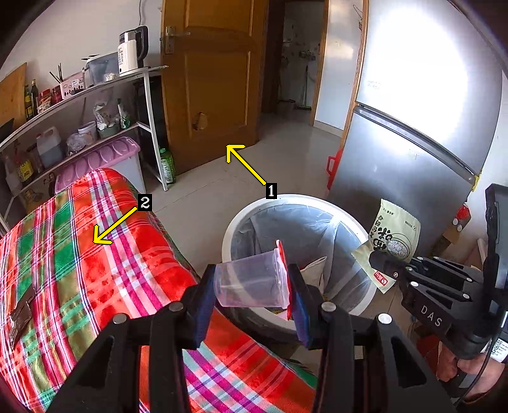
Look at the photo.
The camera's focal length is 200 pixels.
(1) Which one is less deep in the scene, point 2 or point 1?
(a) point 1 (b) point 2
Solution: (b) point 2
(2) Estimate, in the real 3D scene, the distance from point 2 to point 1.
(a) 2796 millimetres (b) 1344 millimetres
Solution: (b) 1344 millimetres
